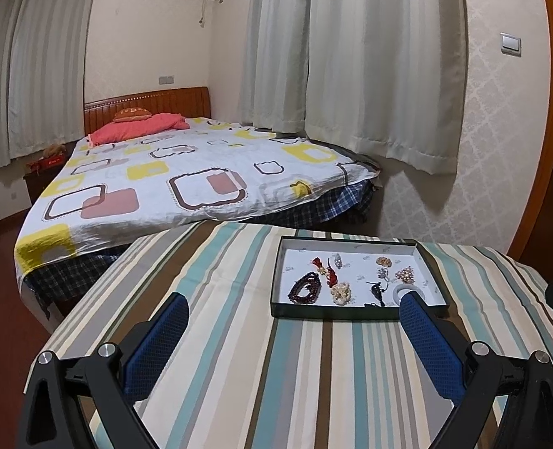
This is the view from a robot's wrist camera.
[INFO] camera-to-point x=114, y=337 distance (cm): 33.7
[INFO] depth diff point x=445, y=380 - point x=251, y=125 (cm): -178.0
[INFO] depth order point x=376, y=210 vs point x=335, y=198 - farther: point x=376, y=210
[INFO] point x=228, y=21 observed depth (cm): 188.3
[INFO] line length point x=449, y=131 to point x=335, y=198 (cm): 55.0
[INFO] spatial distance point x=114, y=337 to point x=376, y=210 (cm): 121.4
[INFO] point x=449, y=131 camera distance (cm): 75.5
